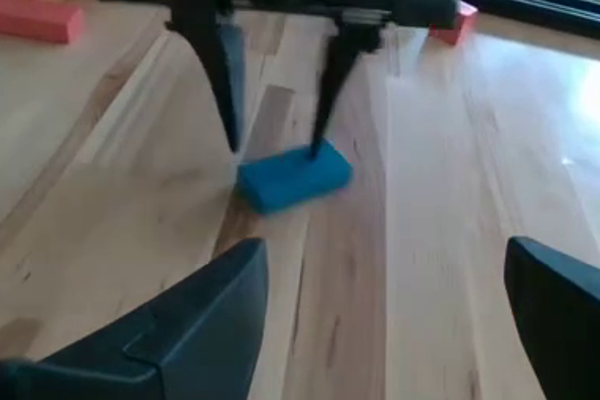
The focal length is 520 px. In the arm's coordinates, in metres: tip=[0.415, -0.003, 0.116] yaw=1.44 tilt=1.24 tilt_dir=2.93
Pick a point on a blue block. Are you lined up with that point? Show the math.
Blue block: at (288, 177)
Spot straight below the gripper: below the image
Offset right in the image ≈ -0.019 m
Offset up in the image ≈ 0.145 m
Image right, in the arm's axes = (cos(yaw), sin(yaw)) = (cos(1.44), sin(1.44)) = (0.130, 0.991)
Image up, in the arm's axes = (-sin(yaw), cos(yaw)) = (-0.991, 0.130)
Move = offset right × image right + offset up × image up = -0.019 × (0.130, 0.991) + 0.145 × (-0.991, 0.130) = (-0.146, 0.000) m
New position = tip + move = (0.415, -0.003) + (-0.146, 0.000) = (0.269, -0.003) m
Length of the move = √((-0.146)² + 0.000²) = 0.146 m
Lined up (within 0.02 m)? 0.146 ≥ 0.02, so no
